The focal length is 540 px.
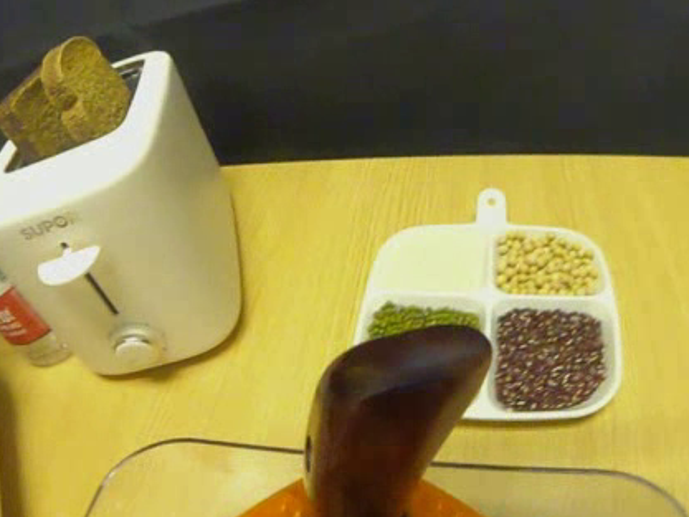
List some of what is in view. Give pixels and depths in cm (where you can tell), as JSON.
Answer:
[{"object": "dark wooden spoon", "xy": [390, 422], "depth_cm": 7.7}, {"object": "white toaster", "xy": [116, 225], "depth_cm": 24.2}, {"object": "clear shallow tray", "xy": [116, 511]}]

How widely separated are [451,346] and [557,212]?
33.3cm

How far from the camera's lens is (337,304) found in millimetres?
347

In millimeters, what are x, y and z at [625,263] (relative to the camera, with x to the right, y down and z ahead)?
(191, 4, 325)

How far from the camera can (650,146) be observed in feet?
1.594

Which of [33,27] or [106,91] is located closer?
[106,91]

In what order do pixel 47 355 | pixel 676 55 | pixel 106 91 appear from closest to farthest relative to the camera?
1. pixel 106 91
2. pixel 47 355
3. pixel 676 55

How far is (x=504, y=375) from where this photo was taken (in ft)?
0.890

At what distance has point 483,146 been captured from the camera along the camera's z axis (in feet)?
1.721

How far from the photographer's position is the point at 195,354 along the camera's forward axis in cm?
32.3

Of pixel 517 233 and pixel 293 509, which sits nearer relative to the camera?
pixel 293 509

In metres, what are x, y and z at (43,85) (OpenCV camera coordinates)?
(-0.174, -0.113, 0.255)

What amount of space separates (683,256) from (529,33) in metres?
0.273

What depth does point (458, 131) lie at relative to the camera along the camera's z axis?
51.7 cm

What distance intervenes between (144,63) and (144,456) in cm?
30.5

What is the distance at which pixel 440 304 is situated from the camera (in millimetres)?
318

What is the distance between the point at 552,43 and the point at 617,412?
38.0 cm

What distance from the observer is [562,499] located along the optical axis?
0.215 metres
